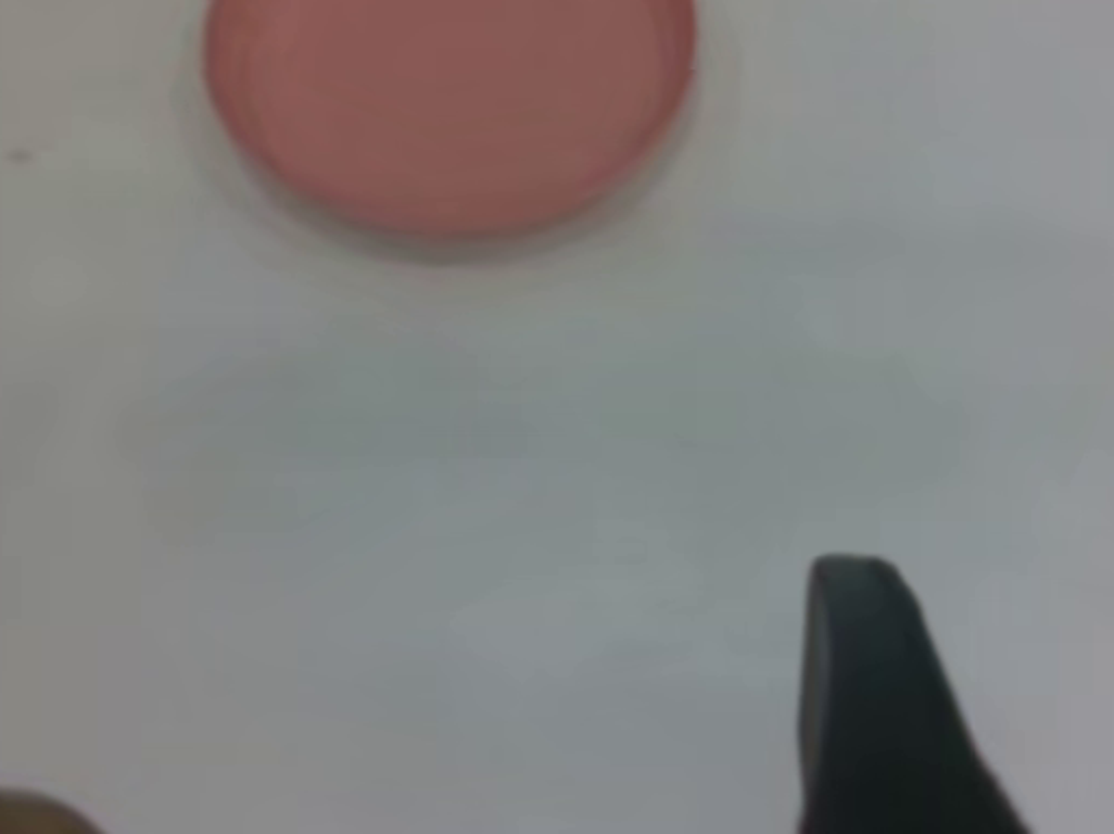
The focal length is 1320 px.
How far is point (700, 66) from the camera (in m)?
0.56
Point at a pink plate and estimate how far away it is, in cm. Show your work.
Pixel: (450, 40)
Opposite edges: (207, 44), (693, 44)
Size in pixels = 693 - 207 = 486 px
Physical size: about 20.1 cm
Depth = focal length * physical size / size in pixels = 1320 * 20.1 / 486 = 54.6 cm
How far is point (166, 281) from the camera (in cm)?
51.3
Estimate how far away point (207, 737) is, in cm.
43.2
